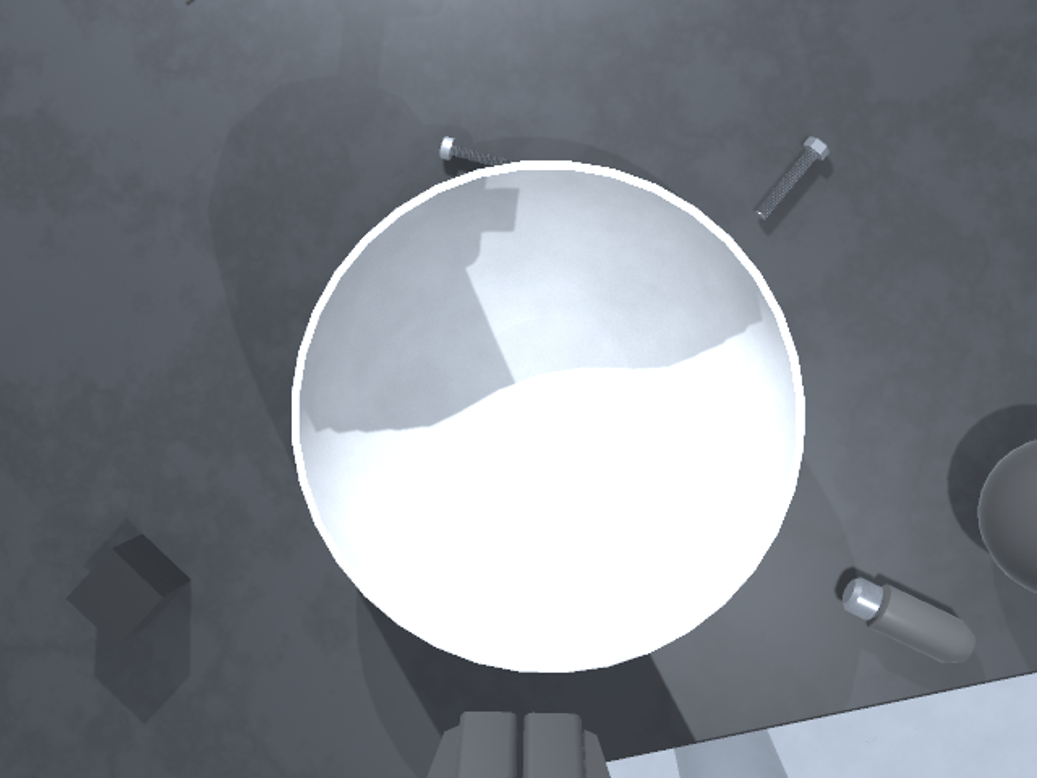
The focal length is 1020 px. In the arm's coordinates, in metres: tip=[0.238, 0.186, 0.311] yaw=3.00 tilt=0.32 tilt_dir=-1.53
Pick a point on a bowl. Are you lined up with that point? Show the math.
Bowl: at (548, 417)
Going straight down, the gripper lands at: (573, 420)
Offset right in the picture ≈ -0.011 m
Offset up in the picture ≈ 0.001 m
Picture right, in the arm's axes = (cos(yaw), sin(yaw)) = (cos(3.00), sin(3.00)) = (-0.990, 0.141)
Picture up, in the arm's axes = (-sin(yaw), cos(yaw)) = (-0.141, -0.990)
Move = offset right × picture right + offset up × picture up = -0.011 × (-0.990, 0.141) + 0.001 × (-0.141, -0.990) = (0.011, -0.003) m
New position = tip + move = (0.238, 0.186) + (0.011, -0.003) = (0.249, 0.183) m
Distance to move = √(0.011² + (-0.003)²) = 0.011 m
Lined up (within 0.02 m)? 0.011 < 0.02, so yes
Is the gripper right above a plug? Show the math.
Plug: at (909, 621)
Going straight down, the gripper lands at: (573, 420)
Offset right in the picture ≈ 0.144 m
Offset up in the picture ≈ -0.080 m
Picture right, in the arm's axes = (cos(yaw), sin(yaw)) = (cos(3.00), sin(3.00)) = (-0.990, 0.141)
Picture up, in the arm's axes = (-sin(yaw), cos(yaw)) = (-0.141, -0.990)
Move = offset right × picture right + offset up × picture up = 0.144 × (-0.990, 0.141) + (-0.080) × (-0.141, -0.990) = (-0.131, 0.100) m
New position = tip + move = (0.238, 0.186) + (-0.131, 0.100) = (0.107, 0.286) m
Distance to move = √((-0.131)² + 0.100²) = 0.165 m
Lined up (within 0.02 m)? 0.165 ≥ 0.02, so no
